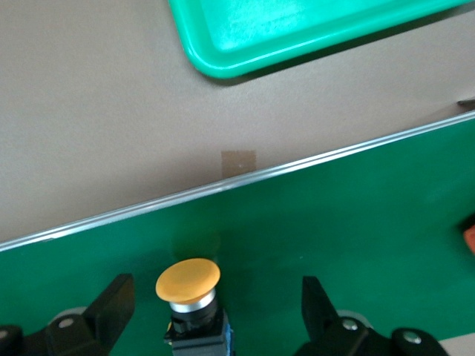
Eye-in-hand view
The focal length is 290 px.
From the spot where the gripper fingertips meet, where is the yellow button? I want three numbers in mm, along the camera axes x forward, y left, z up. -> 6, 21, -1
